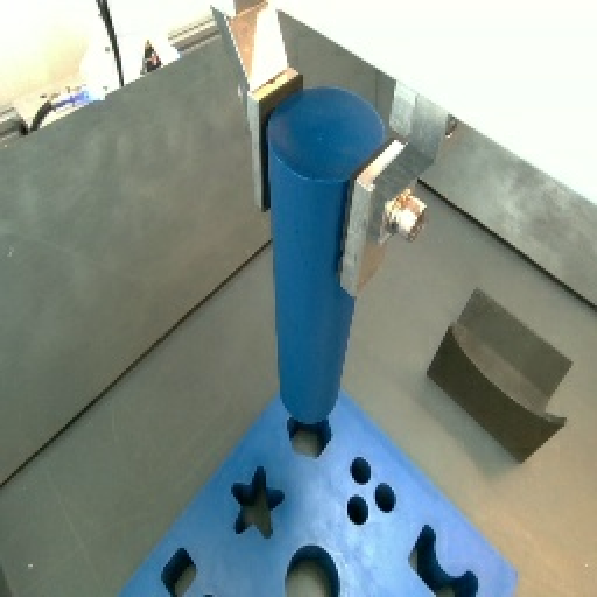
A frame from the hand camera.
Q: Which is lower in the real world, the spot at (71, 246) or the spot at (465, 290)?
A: the spot at (465, 290)
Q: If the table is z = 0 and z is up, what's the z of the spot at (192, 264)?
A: about 0.031 m
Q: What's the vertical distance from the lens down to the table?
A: about 0.381 m
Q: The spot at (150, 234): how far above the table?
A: about 0.070 m
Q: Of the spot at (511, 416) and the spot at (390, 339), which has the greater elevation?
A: the spot at (511, 416)
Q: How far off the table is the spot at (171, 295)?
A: about 0.024 m
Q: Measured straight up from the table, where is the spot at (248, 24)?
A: about 0.328 m
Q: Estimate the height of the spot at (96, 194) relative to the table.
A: about 0.115 m
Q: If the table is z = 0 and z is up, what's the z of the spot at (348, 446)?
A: about 0.050 m
